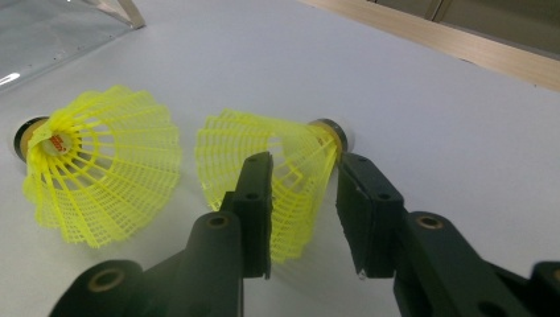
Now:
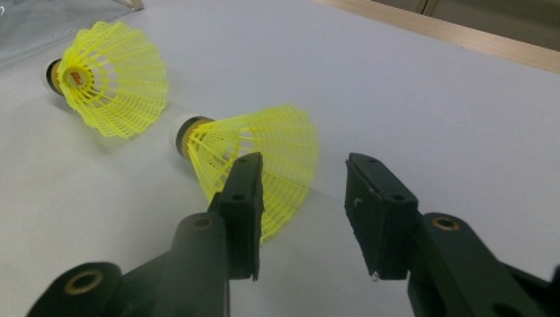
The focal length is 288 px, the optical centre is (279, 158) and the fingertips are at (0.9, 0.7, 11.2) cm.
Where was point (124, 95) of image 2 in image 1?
[122, 165]
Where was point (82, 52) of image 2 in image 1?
[70, 113]
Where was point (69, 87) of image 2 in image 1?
[45, 156]
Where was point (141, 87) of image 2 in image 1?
[146, 155]
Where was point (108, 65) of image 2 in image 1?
[102, 126]
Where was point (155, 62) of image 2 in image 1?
[163, 126]
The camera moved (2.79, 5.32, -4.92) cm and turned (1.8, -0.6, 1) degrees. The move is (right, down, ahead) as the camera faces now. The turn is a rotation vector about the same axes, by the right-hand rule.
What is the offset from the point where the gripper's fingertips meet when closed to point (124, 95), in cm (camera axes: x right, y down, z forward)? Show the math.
Same point in image 1: (122, 165)
Lens distortion: small
With the camera's turn undone = (122, 165) rotated by (-1.8, 0.6, -1) degrees = (126, 177)
Disparity in y = 177 - 95 = 82 px
Pixels from centre = 177 - 158 = 19 px
Depth = (focal length × move down - pixels from centre × move ahead) / disparity = (288 × 5.32 - 19 × (-4.92)) / 82 = (1532.16 - (-93.48)) / 82 = 1625.64 / 82 = 19.8 cm
Right of the camera = (x - centre x) × depth / focal length = (124 - 279) × 19.8 / 288 = -10.7 cm
Down from the camera = (y - centre y) × depth / focal length = (95 - 158) × 19.8 / 288 = -4.3 cm
From the fingertips = (right, down, depth) - fingertips = (-10.7, -4.3, 19.8) - (0.9, 0.7, 11.2) = (-11.6, -5.0, 8.6) cm
Between the fingers? no
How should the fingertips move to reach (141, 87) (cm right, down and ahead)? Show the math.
Same point in image 1: (146, 155)
Lens distortion: small
With the camera's turn undone = (146, 155) rotated by (-1.8, 0.6, -1) degrees = (150, 166)
Disparity in y = 166 - 87 = 79 px
Pixels from centre = 166 - 158 = 8 px
Depth = (focal length × move down - pixels from centre × move ahead) / disparity = (288 × 5.32 - 8 × (-4.92)) / 79 = (1532.16 - (-39.36)) / 79 = 1571.52 / 79 = 19.9 cm
Right of the camera = (x - centre x) × depth / focal length = (141 - 279) × 19.9 / 288 = -9.5 cm
Down from the camera = (y - centre y) × depth / focal length = (87 - 158) × 19.9 / 288 = -4.9 cm
From the fingertips = (right, down, depth) - fingertips = (-9.5, -4.9, 19.9) - (0.9, 0.7, 11.2) = (-10.4, -5.6, 8.7) cm
Between the fingers? no
